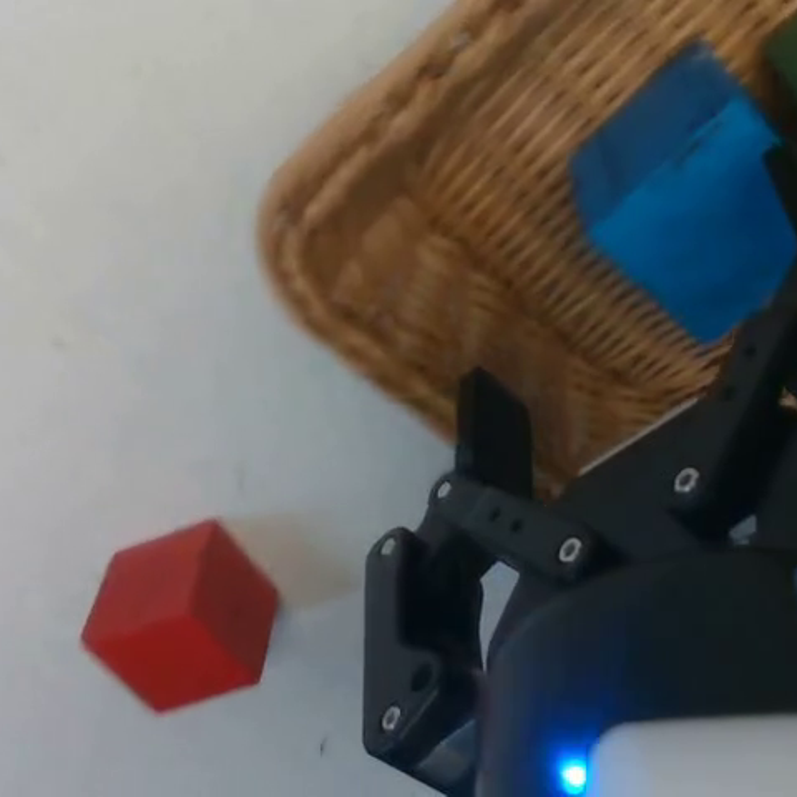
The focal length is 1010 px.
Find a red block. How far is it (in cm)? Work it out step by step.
Position in the image: (181, 618)
Edges: (89, 649), (275, 587)
Apparent size = sqrt((275 - 89)**2 + (649 - 587)**2) = 196 px
Real size ~ 7.6 cm
Distance = focal length * real size / apparent size = 1010 * 7.6 / 196 = 39.2 cm
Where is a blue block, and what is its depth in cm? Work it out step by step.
Position in the image: (676, 195)
Edges: (625, 272), (771, 130)
Apparent size = sqrt((771 - 625)**2 + (272 - 130)**2) = 204 px
Real size ~ 4.8 cm
Distance = focal length * real size / apparent size = 1010 * 4.8 / 204 = 23.8 cm
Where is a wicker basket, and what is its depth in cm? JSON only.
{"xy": [420, 236], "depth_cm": 30.5}
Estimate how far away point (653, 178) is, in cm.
24.4
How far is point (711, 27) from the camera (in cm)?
27.6
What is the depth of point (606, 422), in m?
0.339
